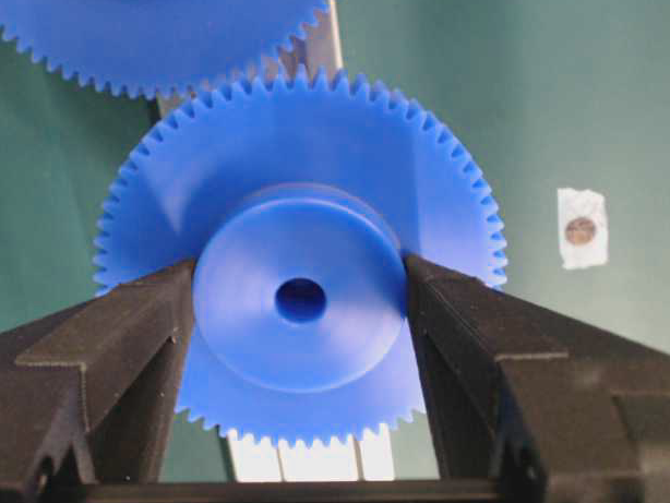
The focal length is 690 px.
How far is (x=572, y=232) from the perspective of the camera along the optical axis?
27.3 centimetres

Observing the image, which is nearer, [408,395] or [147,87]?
[408,395]

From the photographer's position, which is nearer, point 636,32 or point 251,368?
point 251,368

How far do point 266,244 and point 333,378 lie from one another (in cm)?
3.5

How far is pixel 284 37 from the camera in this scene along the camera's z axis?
195mm

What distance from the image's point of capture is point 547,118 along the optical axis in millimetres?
257

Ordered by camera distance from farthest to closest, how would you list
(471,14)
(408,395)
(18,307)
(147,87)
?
1. (18,307)
2. (471,14)
3. (147,87)
4. (408,395)

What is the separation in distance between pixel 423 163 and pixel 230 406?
0.248ft

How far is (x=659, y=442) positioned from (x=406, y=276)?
3.33 inches

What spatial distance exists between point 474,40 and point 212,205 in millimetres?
134

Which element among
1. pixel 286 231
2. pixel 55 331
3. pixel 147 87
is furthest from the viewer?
pixel 147 87

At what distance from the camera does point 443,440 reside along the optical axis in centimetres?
12.3

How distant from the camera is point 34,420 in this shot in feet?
0.259

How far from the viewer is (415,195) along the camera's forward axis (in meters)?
0.156

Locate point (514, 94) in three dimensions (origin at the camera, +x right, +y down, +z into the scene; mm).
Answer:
(65, -57, 253)

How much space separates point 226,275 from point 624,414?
0.091 m

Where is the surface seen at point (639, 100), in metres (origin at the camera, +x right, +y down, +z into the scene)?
(0.111, -0.055, 0.254)

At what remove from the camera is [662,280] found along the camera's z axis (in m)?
0.279

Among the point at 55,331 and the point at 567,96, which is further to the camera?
the point at 567,96

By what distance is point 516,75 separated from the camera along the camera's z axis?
0.823 ft

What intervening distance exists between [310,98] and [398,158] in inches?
0.92

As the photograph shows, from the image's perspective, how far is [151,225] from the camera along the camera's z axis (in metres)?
0.159

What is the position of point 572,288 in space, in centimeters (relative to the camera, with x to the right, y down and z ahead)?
(9.5, 1.5, 28.1)
